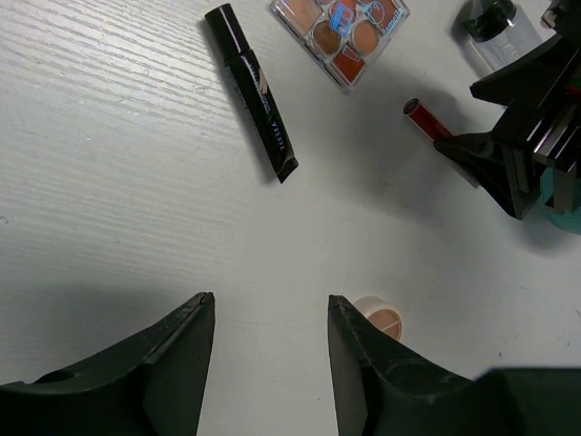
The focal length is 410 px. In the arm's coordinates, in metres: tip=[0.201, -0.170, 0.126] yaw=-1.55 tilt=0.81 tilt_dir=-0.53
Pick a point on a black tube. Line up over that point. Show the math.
Black tube: pixel (242, 62)
Spot straight below the gripper: (185, 247)
Gap right in the image: about 0.030 m
Gap up in the image: about 0.102 m
Image right, in the arm's axes = (cos(yaw), sin(yaw)) = (cos(-1.55), sin(-1.55)) = (0.021, -1.000)
Image up, in the arm's axes = (-sin(yaw), cos(yaw)) = (1.000, 0.021)
Move = gap right * image right + gap up * image up = 0.030 * (0.021, -1.000) + 0.102 * (1.000, 0.021) = (0.103, -0.028) m
Target = tip + move = (0.201, -0.170) + (0.103, -0.028) = (0.304, -0.198) m
Length of the move = sqrt(0.103^2 + (-0.028)^2) = 0.107 m
Lined up already (within 0.02 m)? 0.107 >= 0.02, so no
